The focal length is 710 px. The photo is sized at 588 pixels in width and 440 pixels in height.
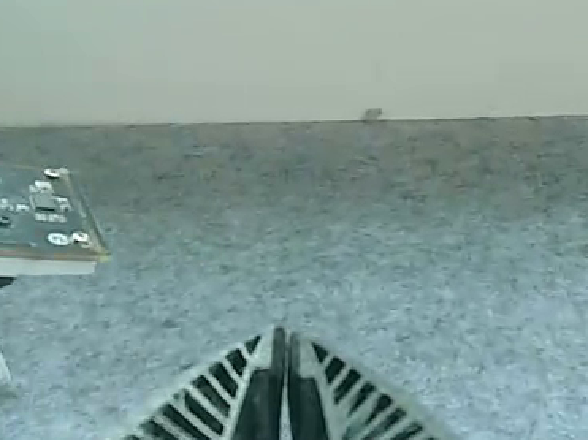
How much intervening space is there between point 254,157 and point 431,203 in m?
0.109

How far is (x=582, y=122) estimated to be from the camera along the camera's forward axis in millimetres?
419

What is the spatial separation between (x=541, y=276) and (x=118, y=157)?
0.807 ft

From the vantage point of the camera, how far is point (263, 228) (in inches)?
13.84

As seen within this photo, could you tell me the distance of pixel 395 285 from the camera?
309 mm

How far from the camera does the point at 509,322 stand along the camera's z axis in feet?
0.936

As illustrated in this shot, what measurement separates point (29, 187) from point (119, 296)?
164 mm

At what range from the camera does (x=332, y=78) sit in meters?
0.429

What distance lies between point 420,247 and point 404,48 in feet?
0.469

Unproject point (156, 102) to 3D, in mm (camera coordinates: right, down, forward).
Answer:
(-85, -73, 448)

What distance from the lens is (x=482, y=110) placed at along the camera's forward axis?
43.2cm

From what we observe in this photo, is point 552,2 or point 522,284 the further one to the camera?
point 552,2

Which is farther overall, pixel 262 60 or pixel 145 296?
pixel 262 60

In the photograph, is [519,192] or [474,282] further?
[519,192]

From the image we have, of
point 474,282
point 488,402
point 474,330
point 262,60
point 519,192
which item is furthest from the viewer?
point 262,60

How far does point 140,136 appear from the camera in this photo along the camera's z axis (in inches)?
17.32

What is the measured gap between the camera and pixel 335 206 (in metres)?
0.362

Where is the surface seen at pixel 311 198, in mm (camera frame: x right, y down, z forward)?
(9, -11, 371)

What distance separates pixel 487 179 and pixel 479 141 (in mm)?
42

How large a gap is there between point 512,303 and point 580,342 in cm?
3.2

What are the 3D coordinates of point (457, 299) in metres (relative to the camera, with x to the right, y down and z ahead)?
(0.069, 0.034, 0.298)

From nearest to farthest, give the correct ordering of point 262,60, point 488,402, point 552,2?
point 488,402 → point 552,2 → point 262,60

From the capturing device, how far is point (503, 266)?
1.030ft
